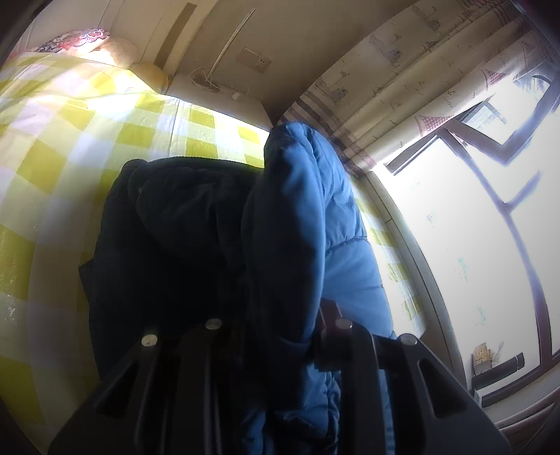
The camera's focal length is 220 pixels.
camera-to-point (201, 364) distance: 0.055 metres
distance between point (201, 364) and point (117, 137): 0.315 metres
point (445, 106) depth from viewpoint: 0.470 metres
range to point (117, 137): 0.220 metres
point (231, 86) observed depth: 0.953 metres
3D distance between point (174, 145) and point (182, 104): 0.157 metres
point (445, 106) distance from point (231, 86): 1.013 metres
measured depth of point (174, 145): 0.285 metres
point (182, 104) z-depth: 0.361 metres
